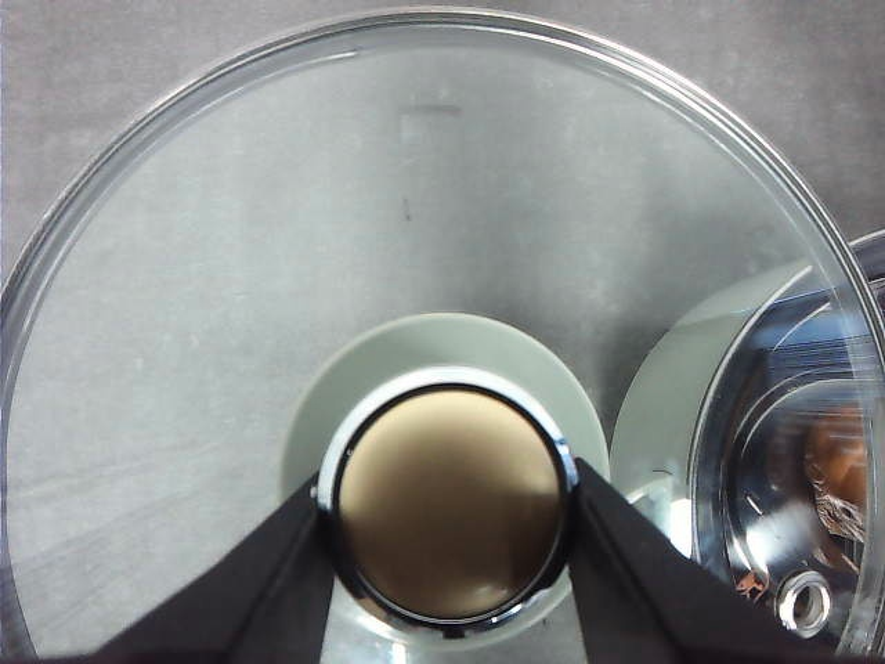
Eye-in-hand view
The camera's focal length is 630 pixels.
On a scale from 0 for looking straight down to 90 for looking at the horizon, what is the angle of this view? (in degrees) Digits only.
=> 10
